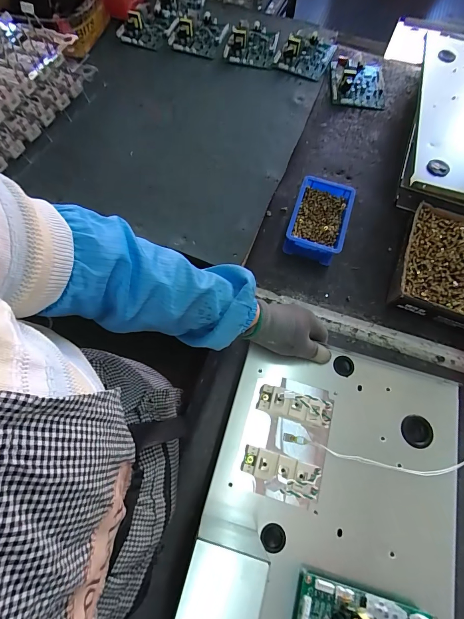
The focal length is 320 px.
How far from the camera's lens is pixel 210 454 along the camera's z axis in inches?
18.46

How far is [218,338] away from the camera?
0.398 meters

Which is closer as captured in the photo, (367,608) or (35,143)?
(367,608)

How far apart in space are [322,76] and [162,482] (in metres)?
0.944

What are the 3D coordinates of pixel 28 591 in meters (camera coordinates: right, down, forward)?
(-0.103, 0.142, 0.163)

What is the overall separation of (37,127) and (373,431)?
2.879 ft

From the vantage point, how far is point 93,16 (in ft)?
2.609

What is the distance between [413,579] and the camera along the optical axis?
38.4 centimetres

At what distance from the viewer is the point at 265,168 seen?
68.6 centimetres

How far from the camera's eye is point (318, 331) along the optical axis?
0.462 meters

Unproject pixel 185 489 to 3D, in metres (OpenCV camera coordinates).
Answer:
(-0.065, 0.255, 0.456)

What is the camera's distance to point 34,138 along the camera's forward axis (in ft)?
2.318

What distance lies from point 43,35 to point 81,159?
292mm

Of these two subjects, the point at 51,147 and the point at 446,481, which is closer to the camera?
the point at 446,481

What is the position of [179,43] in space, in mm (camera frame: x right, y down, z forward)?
(-136, -683, 827)

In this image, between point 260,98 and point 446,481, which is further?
point 260,98

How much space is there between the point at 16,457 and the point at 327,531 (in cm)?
38.1

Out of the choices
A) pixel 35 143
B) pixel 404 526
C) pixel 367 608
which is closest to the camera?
pixel 367 608

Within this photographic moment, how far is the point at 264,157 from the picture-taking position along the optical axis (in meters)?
0.707

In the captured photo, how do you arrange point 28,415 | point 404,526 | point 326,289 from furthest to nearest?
point 326,289
point 404,526
point 28,415

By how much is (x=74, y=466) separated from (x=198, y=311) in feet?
0.724

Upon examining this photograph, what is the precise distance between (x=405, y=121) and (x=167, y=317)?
2.590ft

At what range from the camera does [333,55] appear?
83.1 centimetres
